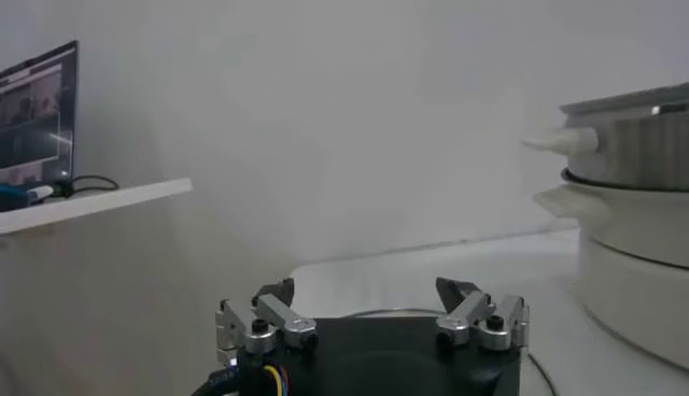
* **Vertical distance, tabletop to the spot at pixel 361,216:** 3 in
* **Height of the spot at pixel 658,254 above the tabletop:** 4 in
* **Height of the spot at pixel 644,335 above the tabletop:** 1 in
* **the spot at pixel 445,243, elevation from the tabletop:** 0 in
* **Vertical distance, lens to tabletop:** 9 in
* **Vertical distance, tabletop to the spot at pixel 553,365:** 0 in
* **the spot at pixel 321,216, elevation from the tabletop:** 3 in
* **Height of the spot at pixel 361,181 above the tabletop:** 6 in
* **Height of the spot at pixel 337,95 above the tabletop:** 12 in
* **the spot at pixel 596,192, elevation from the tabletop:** 6 in
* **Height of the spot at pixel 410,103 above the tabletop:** 10 in
